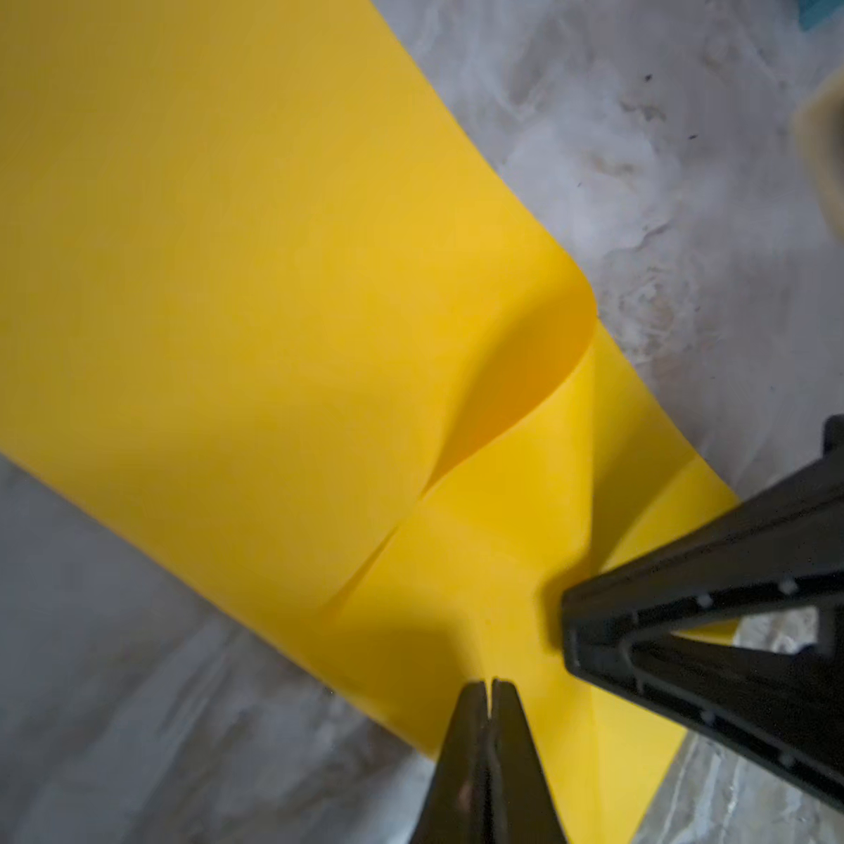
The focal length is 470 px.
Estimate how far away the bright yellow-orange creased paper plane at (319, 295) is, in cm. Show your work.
Actual size ≈ 9.7 cm
Endpoints: (140, 547), (449, 114)
Apparent size = sqrt((449 - 140)^2 + (547 - 114)^2) = 532 px
Distance = focal length * actual size / apparent size = 470 * 9.7 / 532 = 8.6 cm
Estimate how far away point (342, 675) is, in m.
0.09
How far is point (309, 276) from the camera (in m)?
0.09
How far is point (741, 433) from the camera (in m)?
0.15
